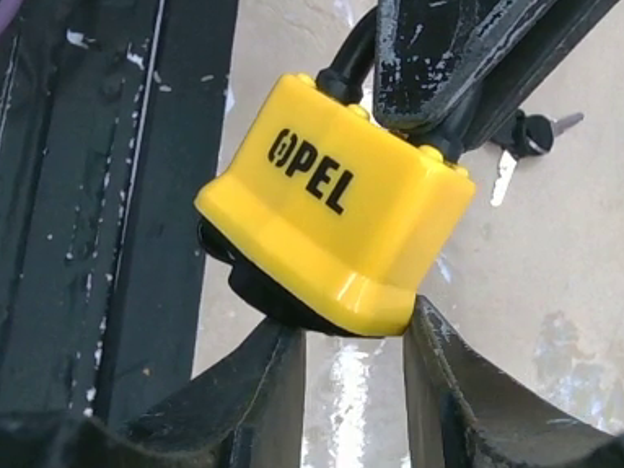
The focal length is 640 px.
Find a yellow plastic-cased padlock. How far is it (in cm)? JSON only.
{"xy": [346, 212], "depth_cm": 11.3}
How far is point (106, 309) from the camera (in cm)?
29.4
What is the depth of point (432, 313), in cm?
12.7
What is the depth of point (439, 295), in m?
0.329
